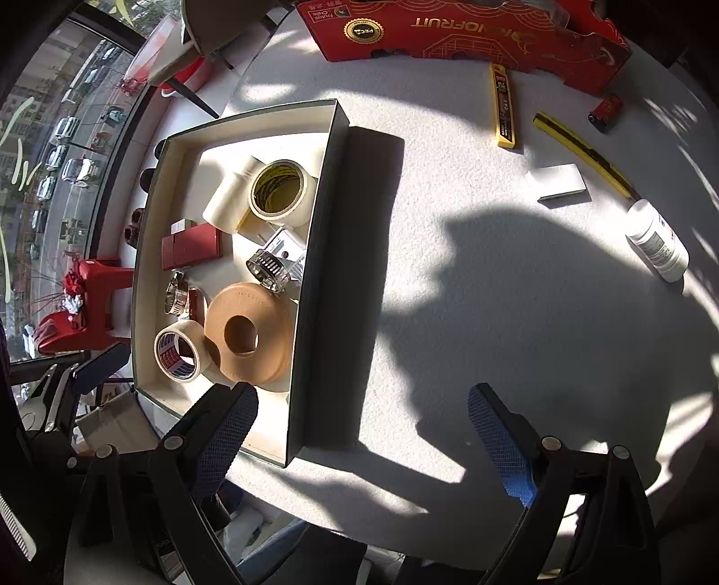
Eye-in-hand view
I'd like the distance from the camera to the point at 558,320. (Unit: centimeters) Just the number. 17.2
How far away does the point at 414,459 sit from the point where this was shot in centimeters? Just the number. 20.1
Is the point at 504,344 nearer to the camera than the point at 150,238, or the other way round? point at 504,344
Nearer to camera: the point at 375,447, or the point at 182,507? point at 182,507
Tell me how far into the scene the point at 237,99 sits, measured from the camera. (Unit: centimeters) Just the number. 22.4
